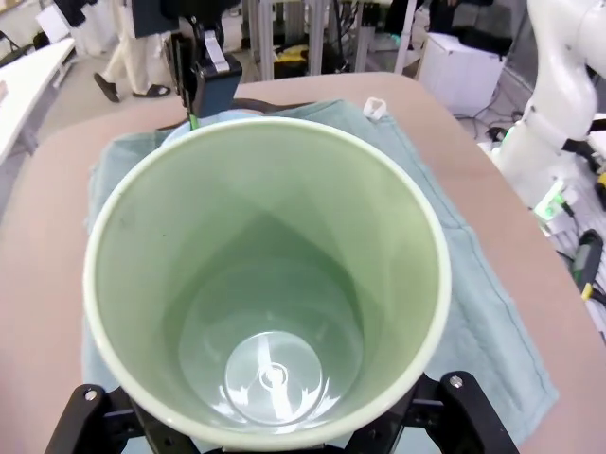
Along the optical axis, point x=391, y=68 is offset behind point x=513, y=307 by 205.3 centimeters.
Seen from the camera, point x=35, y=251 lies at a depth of 28.8 centimeters.
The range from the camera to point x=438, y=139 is 40.2 centimeters.
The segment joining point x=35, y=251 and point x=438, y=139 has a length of 48.9 centimeters.
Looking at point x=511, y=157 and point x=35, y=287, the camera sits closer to point x=35, y=287.
